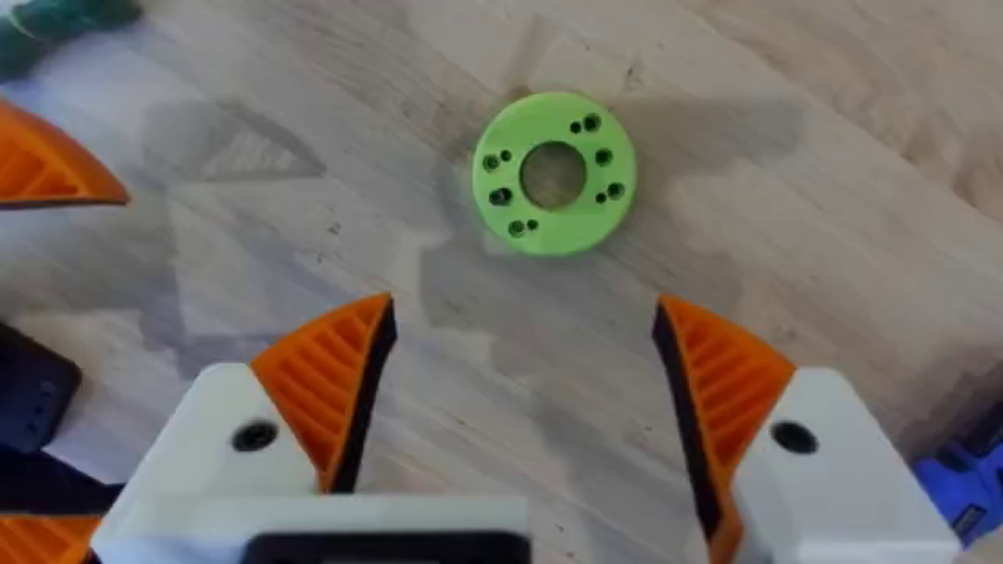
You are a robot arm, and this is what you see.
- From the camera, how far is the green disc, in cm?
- around 30.0 cm
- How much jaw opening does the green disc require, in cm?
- around 8.7 cm
